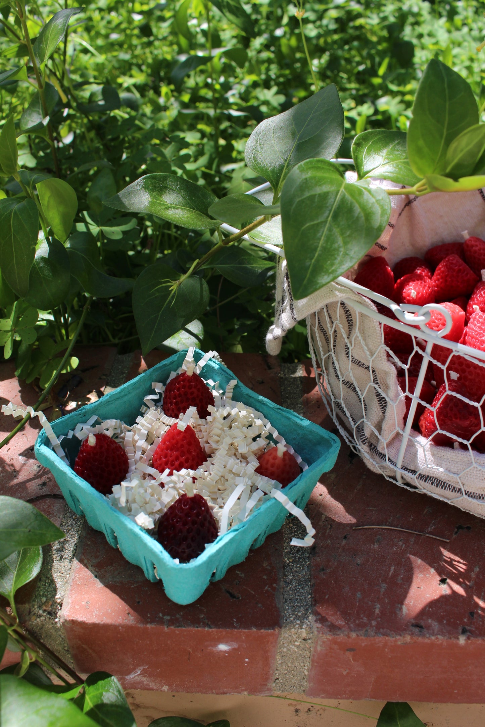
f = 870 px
Q: Let me know the depth of the red brick at [173, 629].
A: I'd say 39.4 cm.
Q: How far apart, point to point, are the red brick at [173, 629] and pixel [202, 478]?
A: roughly 7.0 cm
Q: Measure the straight-line distance from the green leaf at [328, 223] to pixel [150, 331].
A: My estimate is 12.6 cm.
Q: Can you tell me which is farther away, pixel [202, 478] or the green leaf at [328, 223]?
A: Pixel [202, 478], by depth.
Q: depth of pixel [317, 444]
A: The camera is 42.7 cm from pixel [317, 444].
Q: Pixel [150, 331] is how far from the camera?
A: It's about 43.1 cm away.
Q: Pixel [3, 333] is how far from pixel [317, 444]?
A: Just about 18.4 cm.
